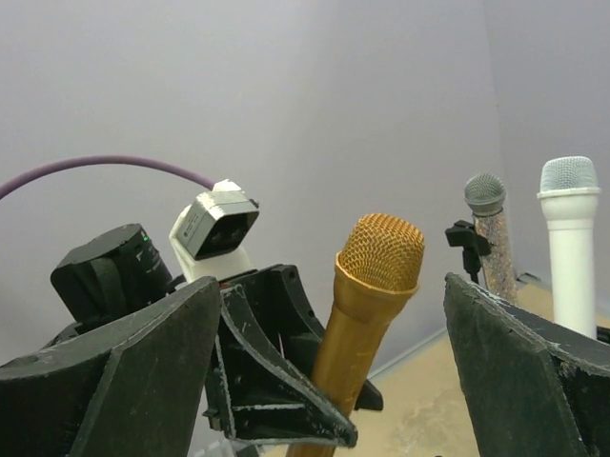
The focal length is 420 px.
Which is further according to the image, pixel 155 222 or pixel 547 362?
pixel 155 222

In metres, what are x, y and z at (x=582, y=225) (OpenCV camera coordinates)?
(0.237, -0.003, 0.335)

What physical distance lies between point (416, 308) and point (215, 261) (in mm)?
672

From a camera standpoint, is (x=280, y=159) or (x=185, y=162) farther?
(x=280, y=159)

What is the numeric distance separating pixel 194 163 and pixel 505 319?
0.60 metres

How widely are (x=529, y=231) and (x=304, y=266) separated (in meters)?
0.51

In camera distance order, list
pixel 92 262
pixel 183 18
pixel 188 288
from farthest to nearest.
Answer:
pixel 183 18 → pixel 92 262 → pixel 188 288

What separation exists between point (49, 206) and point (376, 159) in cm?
51.8

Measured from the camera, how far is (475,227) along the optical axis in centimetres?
54.1

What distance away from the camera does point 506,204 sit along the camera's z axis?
89.9 cm

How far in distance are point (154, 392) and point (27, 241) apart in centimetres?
61.4

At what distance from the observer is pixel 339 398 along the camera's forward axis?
9.95 inches

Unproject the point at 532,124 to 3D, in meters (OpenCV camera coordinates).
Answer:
(0.425, -0.195, 0.746)

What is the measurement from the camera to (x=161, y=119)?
2.015 ft

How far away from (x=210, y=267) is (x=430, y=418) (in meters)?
0.56

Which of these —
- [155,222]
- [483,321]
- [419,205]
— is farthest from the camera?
[419,205]

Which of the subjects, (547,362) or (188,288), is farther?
(188,288)

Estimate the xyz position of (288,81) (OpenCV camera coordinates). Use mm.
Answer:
(-25, -232, 659)

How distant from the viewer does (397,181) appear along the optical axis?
0.78 m

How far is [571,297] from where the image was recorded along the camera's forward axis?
33.9 centimetres

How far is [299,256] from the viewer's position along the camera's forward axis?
2.442ft

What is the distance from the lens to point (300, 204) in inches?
28.34

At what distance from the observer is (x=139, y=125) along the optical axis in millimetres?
607
